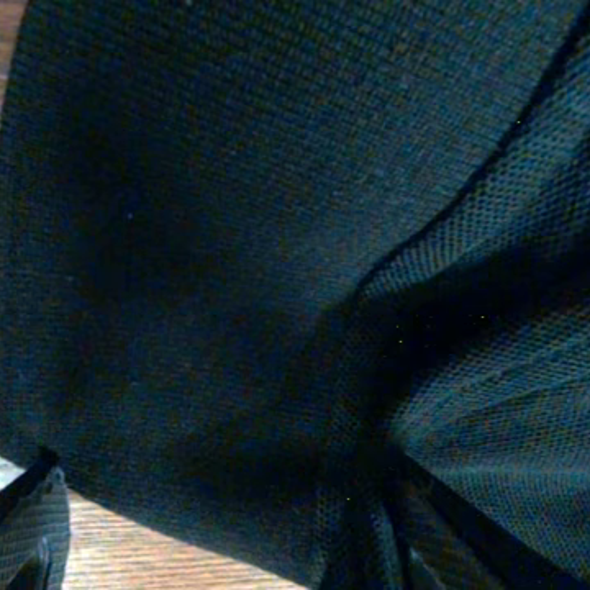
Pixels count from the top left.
Operator: How far to the left or right of where the gripper is pointing is the black fabric at (x=374, y=230)?
Robot: right by 2.4cm
Operator: To get the black fabric at (x=374, y=230) straight ahead of the gripper, up or down in its camera view?
Robot: up
